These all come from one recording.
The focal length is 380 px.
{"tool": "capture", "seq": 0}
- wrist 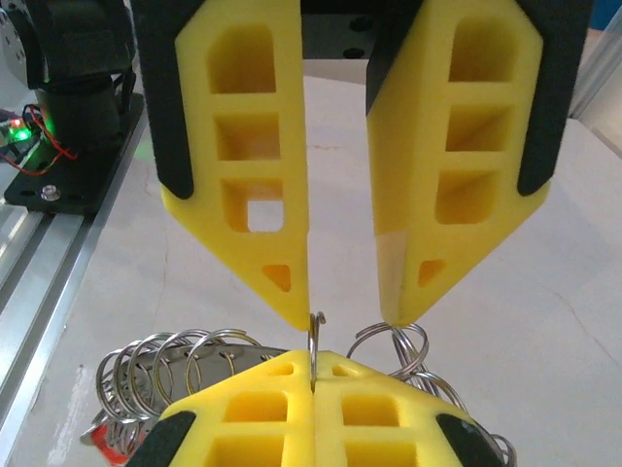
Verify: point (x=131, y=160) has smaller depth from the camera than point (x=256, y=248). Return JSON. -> {"value": false}
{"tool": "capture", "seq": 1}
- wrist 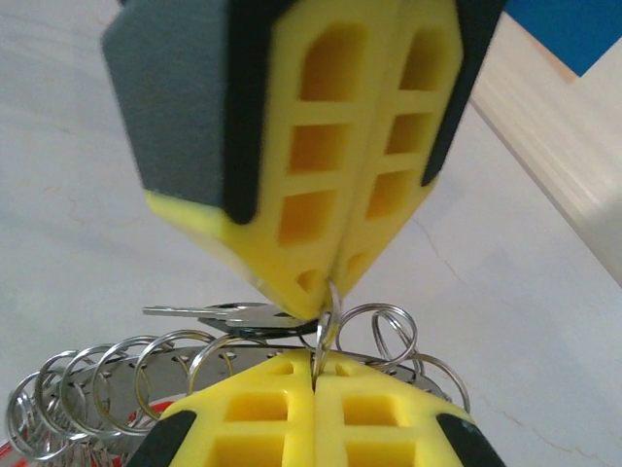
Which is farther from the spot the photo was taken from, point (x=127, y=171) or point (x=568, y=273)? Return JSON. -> {"value": "point (x=568, y=273)"}
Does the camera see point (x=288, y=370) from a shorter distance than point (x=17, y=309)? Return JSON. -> {"value": true}
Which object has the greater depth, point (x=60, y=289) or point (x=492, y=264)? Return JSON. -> {"value": "point (x=492, y=264)"}
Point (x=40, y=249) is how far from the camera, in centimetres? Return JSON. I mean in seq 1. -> {"value_cm": 22.2}
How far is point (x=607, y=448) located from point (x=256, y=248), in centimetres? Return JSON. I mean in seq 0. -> {"value_cm": 31.8}
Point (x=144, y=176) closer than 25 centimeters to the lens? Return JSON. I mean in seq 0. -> {"value": false}
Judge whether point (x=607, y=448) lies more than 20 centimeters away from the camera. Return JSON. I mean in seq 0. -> {"value": true}
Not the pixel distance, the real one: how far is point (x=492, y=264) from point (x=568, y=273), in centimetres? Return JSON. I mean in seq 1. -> {"value_cm": 12.6}
